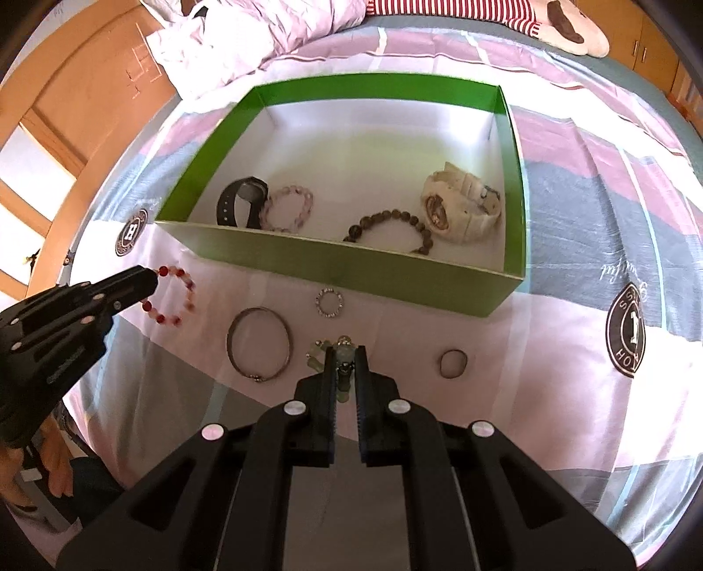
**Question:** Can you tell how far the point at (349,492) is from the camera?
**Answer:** 148 millimetres

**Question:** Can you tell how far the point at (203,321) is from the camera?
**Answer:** 222 millimetres

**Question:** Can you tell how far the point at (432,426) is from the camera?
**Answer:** 67 millimetres

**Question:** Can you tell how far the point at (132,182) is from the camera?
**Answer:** 366 millimetres

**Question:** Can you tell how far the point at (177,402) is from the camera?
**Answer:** 198 millimetres

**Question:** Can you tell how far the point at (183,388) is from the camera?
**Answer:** 202 millimetres

